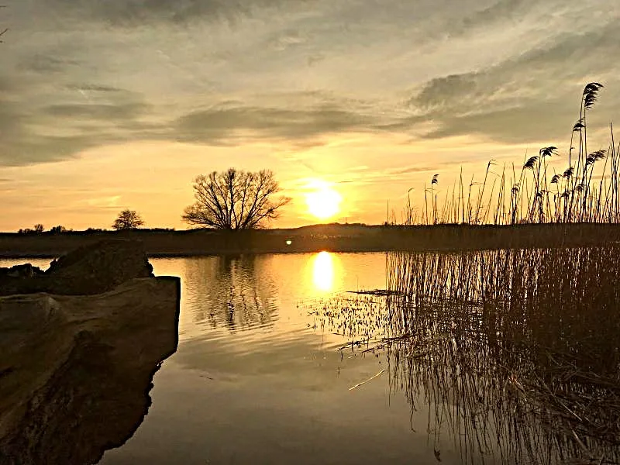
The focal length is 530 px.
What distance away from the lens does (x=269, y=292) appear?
13531 mm

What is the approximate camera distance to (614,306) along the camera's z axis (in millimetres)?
4996

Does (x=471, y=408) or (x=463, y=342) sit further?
(x=463, y=342)

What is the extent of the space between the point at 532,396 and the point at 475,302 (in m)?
3.57

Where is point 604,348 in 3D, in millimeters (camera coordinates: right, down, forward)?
(2683, 1054, 4816)

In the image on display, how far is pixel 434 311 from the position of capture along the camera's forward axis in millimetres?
8320

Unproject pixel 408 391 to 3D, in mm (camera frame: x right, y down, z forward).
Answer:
(957, 1555, 5168)

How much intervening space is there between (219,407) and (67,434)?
1667 mm

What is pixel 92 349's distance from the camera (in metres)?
3.49

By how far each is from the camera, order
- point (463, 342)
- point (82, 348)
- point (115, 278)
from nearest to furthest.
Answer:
point (82, 348) < point (115, 278) < point (463, 342)

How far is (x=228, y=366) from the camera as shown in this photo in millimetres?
6266

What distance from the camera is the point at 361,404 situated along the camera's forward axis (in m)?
4.84

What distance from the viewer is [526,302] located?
598cm

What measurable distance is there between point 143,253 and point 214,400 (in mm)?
1797

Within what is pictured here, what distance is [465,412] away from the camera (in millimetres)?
4457

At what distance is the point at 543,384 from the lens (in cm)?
466

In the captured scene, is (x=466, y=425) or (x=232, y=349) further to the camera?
(x=232, y=349)

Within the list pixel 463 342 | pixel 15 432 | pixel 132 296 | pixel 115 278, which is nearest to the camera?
pixel 15 432

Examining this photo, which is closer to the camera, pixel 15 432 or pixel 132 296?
pixel 15 432

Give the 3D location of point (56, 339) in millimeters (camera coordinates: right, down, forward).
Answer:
(-1456, 618, 3047)

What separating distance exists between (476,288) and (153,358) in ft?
17.4

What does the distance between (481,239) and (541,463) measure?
4.56 metres

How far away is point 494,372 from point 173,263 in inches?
829
